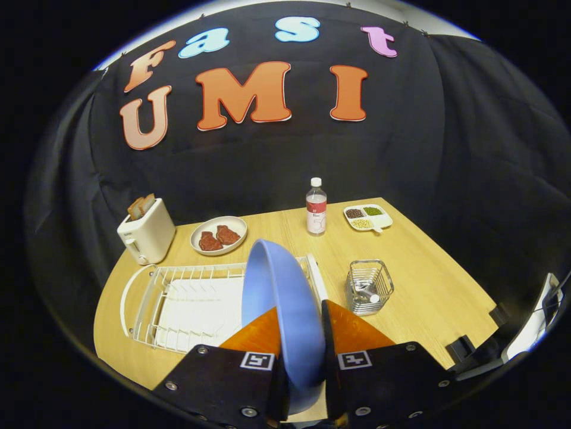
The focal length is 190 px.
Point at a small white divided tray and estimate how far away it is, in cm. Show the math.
Pixel: (368, 217)
Edge pixels: (344, 215), (392, 219)
Apparent size = √((392 - 344)² + (219 - 215)²) = 48 px
Physical size ≈ 16.6 cm
Depth = focal length · physical size / apparent size = 190 · 16.6 / 48 = 65.7 cm
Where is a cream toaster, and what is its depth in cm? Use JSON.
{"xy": [147, 235], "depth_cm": 40.7}
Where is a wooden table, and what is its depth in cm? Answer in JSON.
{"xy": [424, 286], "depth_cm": 37.3}
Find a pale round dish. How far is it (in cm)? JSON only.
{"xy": [218, 235], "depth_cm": 57.5}
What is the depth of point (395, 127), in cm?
67.7
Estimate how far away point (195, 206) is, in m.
0.737
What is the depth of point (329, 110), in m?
0.611
